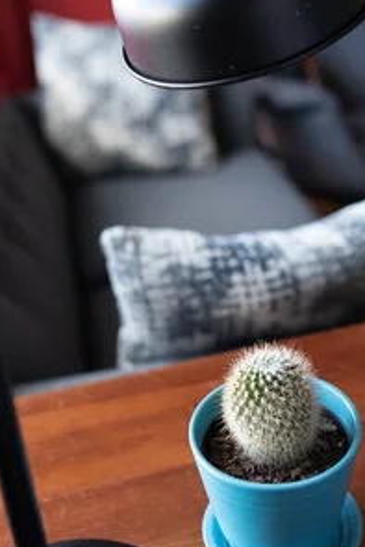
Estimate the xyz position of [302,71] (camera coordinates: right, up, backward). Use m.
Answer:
(0.42, 0.71, -2.68)

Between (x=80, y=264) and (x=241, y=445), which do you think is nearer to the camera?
(x=241, y=445)

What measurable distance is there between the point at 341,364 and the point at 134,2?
66 centimetres

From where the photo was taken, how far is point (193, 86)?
1.77ft

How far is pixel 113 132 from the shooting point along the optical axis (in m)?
2.21

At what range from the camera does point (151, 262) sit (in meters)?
1.06

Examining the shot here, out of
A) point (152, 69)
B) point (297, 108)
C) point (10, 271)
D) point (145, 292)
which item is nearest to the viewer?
point (152, 69)

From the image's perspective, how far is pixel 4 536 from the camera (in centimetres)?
86

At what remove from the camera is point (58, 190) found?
2.20 meters

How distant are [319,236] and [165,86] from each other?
1.98 feet

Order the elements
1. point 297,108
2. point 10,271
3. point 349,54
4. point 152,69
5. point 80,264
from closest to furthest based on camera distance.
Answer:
point 152,69, point 10,271, point 80,264, point 297,108, point 349,54

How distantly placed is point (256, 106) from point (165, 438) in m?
1.62

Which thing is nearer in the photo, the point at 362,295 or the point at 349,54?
the point at 362,295

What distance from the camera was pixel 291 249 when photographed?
1.10 metres

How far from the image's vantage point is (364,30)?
2.74m

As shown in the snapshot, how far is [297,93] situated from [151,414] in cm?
153

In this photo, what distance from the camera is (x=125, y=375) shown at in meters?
1.10

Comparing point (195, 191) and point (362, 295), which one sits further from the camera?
point (195, 191)

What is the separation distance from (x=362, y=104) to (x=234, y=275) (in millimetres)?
1922

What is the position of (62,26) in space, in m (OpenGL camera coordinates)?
(-0.35, 0.72, -2.28)

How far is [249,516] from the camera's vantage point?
2.30 ft

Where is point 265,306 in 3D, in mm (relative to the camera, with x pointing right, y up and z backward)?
(119, -47, -1094)

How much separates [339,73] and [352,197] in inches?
24.2
